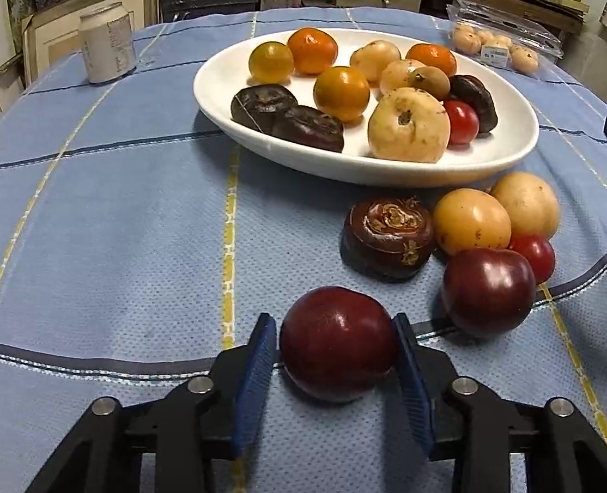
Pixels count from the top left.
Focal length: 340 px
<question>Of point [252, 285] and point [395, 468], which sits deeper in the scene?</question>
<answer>In terms of distance to the camera, between point [252, 285] and point [395, 468] the larger belongs to point [252, 285].</answer>
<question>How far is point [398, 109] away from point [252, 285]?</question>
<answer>The direct distance between point [398, 109] and point [252, 285] works out to 11.2 centimeters.</answer>
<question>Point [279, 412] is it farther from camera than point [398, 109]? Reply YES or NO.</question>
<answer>NO.</answer>
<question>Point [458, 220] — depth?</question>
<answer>From the viewpoint of this photo, point [458, 220] is 13.7 centimeters away.</answer>
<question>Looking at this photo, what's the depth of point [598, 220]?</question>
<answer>The z-distance from the camera to point [598, 220] is 17.2 centimeters.</answer>
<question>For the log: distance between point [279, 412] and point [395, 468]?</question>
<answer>The distance of point [279, 412] from point [395, 468] is about 4.7 centimeters.</answer>
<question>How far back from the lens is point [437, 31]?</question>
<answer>The depth of point [437, 31] is 44.2 centimeters.</answer>
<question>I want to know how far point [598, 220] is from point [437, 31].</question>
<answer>From point [598, 220] to point [437, 31] it is 43.6 centimeters.</answer>
